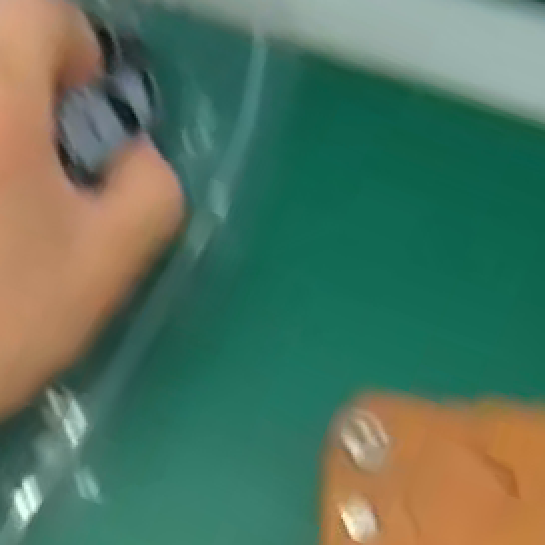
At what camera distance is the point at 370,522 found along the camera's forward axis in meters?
0.329

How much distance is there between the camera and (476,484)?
0.331 meters

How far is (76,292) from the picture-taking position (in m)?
0.318

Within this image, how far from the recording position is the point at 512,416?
1.126 feet

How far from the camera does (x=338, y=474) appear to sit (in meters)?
0.334

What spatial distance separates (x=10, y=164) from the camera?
0.981ft

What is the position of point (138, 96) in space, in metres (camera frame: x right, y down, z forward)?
(-0.045, -0.060, 0.395)

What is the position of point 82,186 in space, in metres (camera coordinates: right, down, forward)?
(-0.053, -0.024, 0.324)

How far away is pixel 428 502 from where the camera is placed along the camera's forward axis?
0.331 metres

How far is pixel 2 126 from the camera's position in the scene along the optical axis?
296mm

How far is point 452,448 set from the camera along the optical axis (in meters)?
0.336

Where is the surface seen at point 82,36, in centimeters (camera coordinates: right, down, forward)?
(-5.2, -6.5, 32.1)
